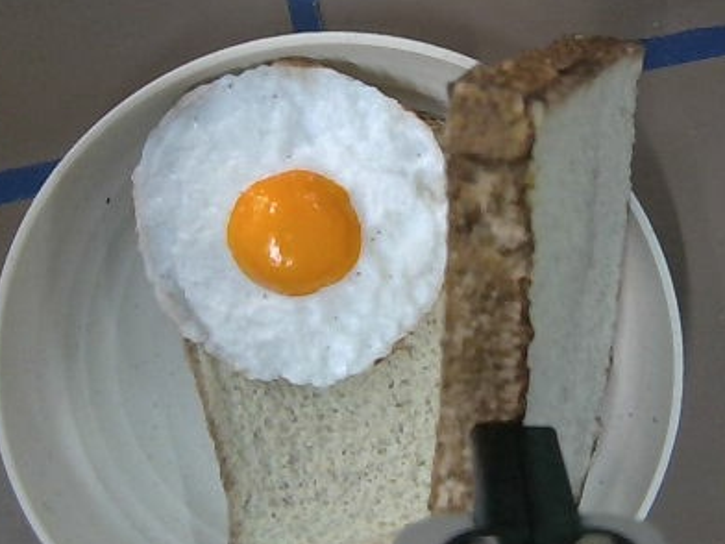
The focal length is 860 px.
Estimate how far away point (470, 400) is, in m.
0.16
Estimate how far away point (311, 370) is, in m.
0.24
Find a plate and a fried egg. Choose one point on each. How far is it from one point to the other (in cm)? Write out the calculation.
Plate: at (95, 400), depth ≈ 26.1 cm
Fried egg: at (291, 185), depth ≈ 23.4 cm
Gap across the image ≈ 9.2 cm
Depth gap = 26.1 - 23.4 = 2.7 cm
Distance = √(gap across the image² + depth gap²) = √(9.2² + 2.7²) = 9.6 cm
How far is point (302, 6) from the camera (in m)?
0.26
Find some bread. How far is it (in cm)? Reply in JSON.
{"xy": [542, 121], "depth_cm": 14.6}
